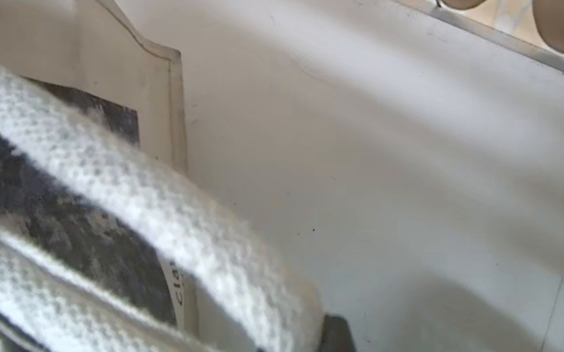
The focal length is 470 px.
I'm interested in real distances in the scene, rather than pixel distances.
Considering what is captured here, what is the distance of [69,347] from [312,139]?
0.388m

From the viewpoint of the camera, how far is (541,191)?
42.8 cm

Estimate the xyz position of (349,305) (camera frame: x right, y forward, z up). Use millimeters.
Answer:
(57, 406, -94)

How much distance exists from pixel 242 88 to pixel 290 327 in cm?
44.3

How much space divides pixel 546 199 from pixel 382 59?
208mm

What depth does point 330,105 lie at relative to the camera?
0.489 meters

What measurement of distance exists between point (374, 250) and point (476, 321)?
0.304 ft

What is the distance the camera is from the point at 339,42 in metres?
0.526

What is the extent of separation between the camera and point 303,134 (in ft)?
1.566

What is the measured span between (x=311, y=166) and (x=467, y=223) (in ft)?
0.488

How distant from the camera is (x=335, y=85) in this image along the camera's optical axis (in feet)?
1.642

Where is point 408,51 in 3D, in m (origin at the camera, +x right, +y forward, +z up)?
(0.145, 0.509, 0.133)

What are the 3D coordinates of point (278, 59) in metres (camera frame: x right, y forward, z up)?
(-0.002, 0.523, 0.127)

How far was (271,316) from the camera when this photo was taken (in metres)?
0.084

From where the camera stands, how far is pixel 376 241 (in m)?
0.425

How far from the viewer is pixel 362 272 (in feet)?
1.363

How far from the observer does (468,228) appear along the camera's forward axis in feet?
1.381
